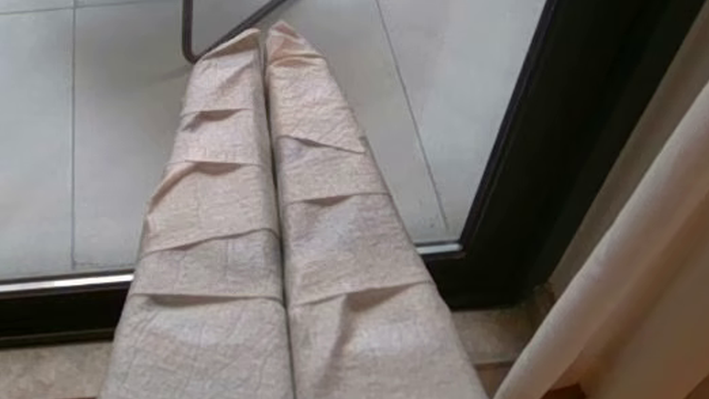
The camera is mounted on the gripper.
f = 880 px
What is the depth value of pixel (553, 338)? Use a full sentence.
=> The distance from the camera to pixel (553, 338) is 952 mm.
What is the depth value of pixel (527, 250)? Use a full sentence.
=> The distance from the camera to pixel (527, 250) is 1126 mm.
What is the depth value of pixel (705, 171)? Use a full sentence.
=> The distance from the camera to pixel (705, 171) is 752 mm.
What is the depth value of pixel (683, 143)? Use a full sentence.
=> The distance from the camera to pixel (683, 143) is 751 mm.
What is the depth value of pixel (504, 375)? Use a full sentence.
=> The distance from the camera to pixel (504, 375) is 1161 mm.
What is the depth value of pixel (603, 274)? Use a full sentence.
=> The distance from the camera to pixel (603, 274) is 869 mm.
